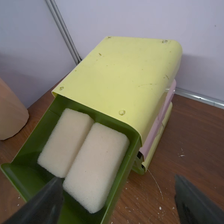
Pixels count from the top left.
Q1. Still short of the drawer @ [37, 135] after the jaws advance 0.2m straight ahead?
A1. Nope

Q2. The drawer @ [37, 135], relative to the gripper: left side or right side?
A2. Left

